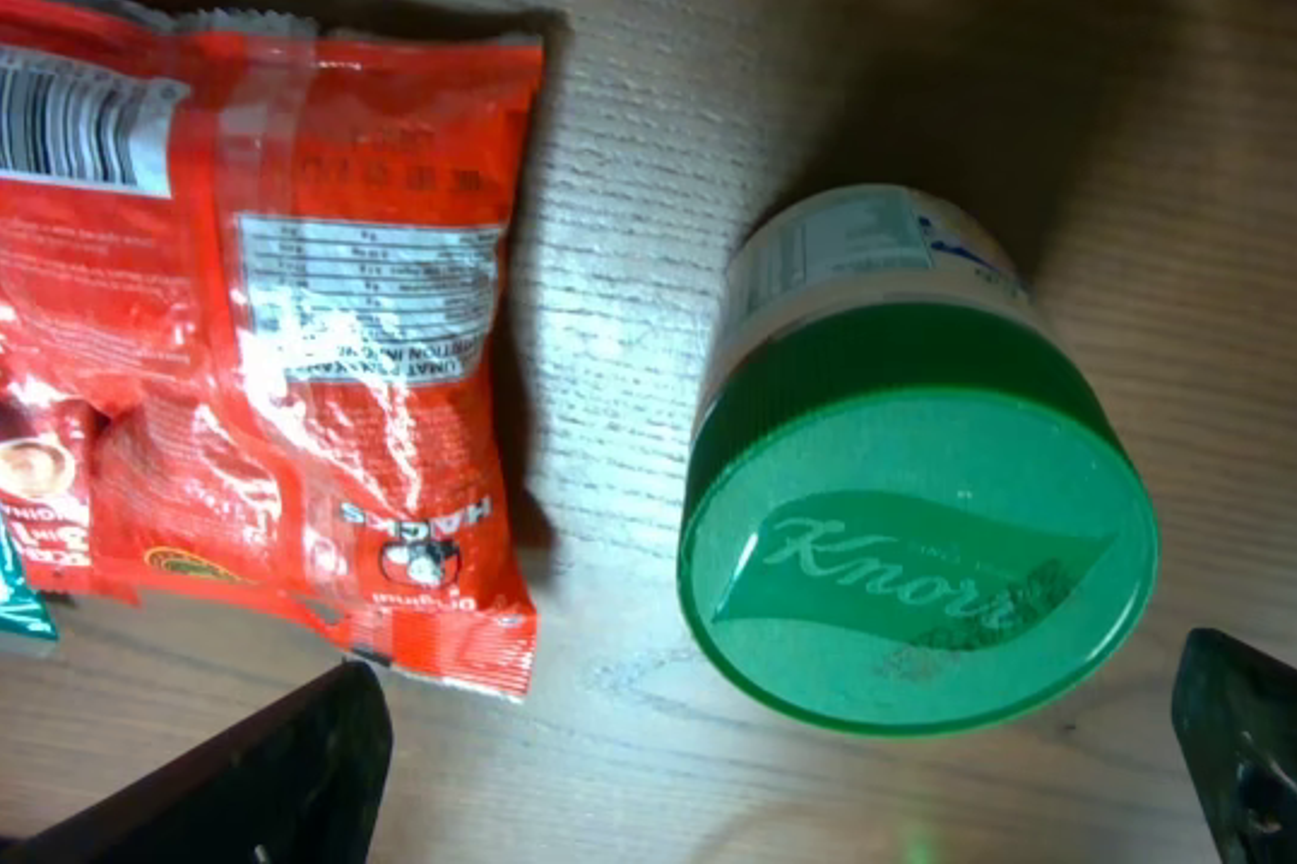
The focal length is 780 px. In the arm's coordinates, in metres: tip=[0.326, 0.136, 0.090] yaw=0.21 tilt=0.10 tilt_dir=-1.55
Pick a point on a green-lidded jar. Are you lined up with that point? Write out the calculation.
Green-lidded jar: at (920, 549)
Where the gripper would land: (761, 622)
Error right in the image ~ 0.020 m
Error up in the image ~ 0.014 m
Image right, in the arm's axes = (cos(yaw), sin(yaw)) = (cos(0.21), sin(0.21)) = (0.978, 0.208)
Image up, in the arm's axes = (-sin(yaw), cos(yaw)) = (-0.208, 0.978)
Move = error right * image right + error up * image up = 0.020 * (0.978, 0.208) + 0.014 * (-0.208, 0.978) = (0.017, 0.018) m
Target = tip + move = (0.326, 0.136) + (0.017, 0.018) = (0.343, 0.154) m
Length of the move = sqrt(0.017**2 + 0.018**2) = 0.025 m
Lined up (within 0.02 m)? 0.025 >= 0.02, so no
